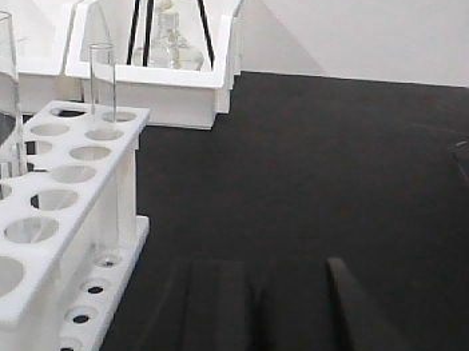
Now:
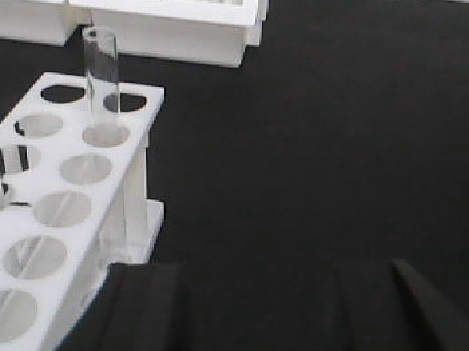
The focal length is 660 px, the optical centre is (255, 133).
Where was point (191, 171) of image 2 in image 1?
[171, 199]
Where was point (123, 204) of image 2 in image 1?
[117, 203]
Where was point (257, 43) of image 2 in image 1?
[226, 111]
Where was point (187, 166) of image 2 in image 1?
[168, 196]
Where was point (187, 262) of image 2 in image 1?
[170, 260]
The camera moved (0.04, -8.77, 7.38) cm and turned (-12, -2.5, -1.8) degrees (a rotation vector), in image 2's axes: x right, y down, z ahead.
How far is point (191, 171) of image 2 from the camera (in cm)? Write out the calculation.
Match in image 1: (171, 199)
Lens distortion: small
With the camera's turn undone = (171, 199) rotated by (12, 2.5, 1.8) degrees = (200, 58)
Parallax in y = 58 − 171 = -113 px
Pixels from centre = 58 − 133 = -75 px
Depth = (focal length × move down − pixels from centre × move ahead) / parallax = (660 × (-8.77) − (-75) × 7.38) / (-113) = (-5788.2 − (-553.5)) / (-113) = -5234.7 / (-113) = 46.3 cm
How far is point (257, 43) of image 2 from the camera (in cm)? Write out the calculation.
Match in image 1: (226, 111)
Lens distortion: small
With the camera's turn undone = (226, 111) rotated by (12, 2.5, 1.8) degrees = (257, -31)
Parallax in y = -31 − 43 = -74 px
Pixels from centre = -31 − 133 = -164 px
Depth = (focal length × move down − pixels from centre × move ahead) / parallax = (660 × (-8.77) − (-164) × 7.38) / (-74) = (-5788.2 − (-1210.32)) / (-74) = -4577.88 / (-74) = 61.9 cm
